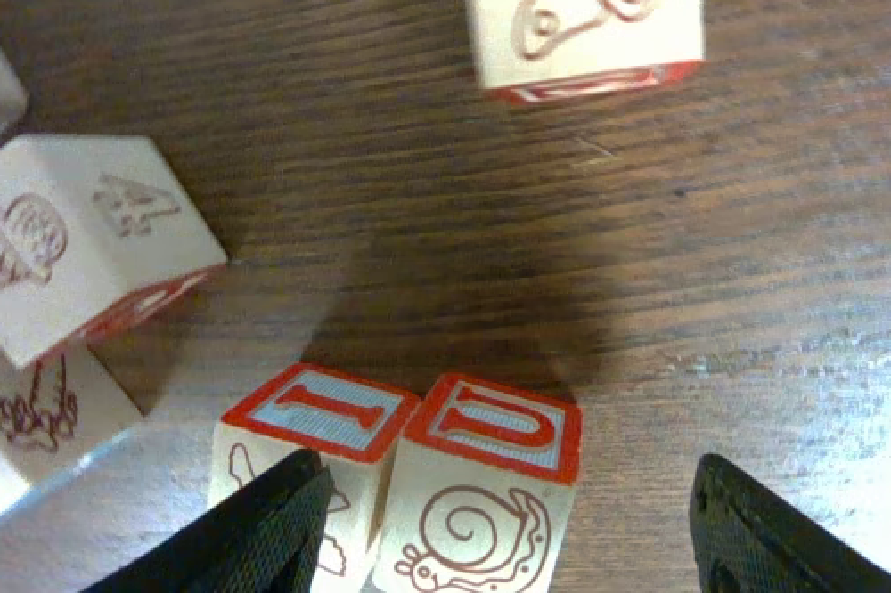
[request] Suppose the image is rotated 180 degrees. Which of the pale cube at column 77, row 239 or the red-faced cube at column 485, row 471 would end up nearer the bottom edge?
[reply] the pale cube
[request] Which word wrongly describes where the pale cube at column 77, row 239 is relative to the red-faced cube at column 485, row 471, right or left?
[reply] right
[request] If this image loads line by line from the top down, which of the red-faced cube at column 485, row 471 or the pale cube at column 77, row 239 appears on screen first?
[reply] the pale cube
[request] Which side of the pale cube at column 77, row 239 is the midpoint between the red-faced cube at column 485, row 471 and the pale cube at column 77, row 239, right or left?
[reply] right
